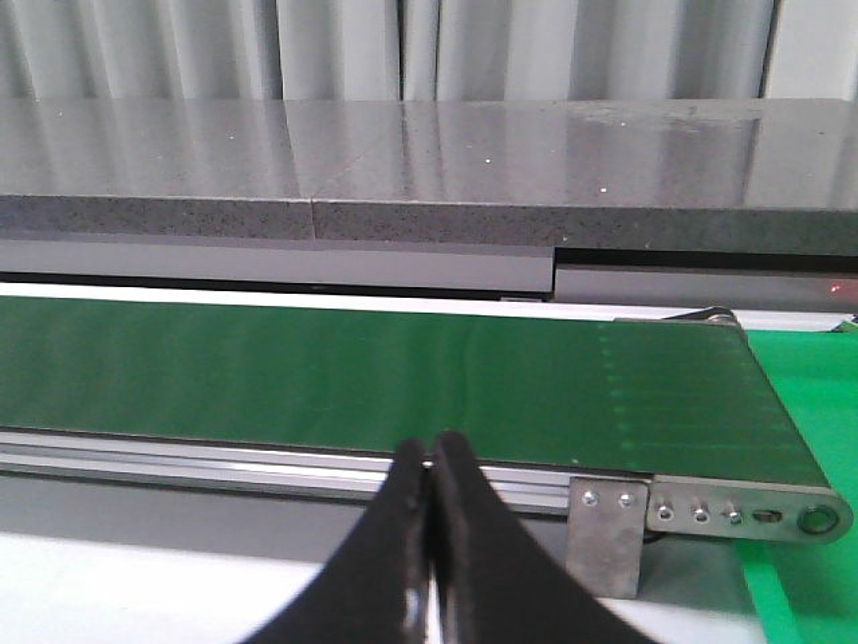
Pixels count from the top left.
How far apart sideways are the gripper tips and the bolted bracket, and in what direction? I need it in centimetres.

right by 7.7 cm

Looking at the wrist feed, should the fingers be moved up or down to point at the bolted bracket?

down

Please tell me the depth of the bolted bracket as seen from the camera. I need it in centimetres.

29.7 cm

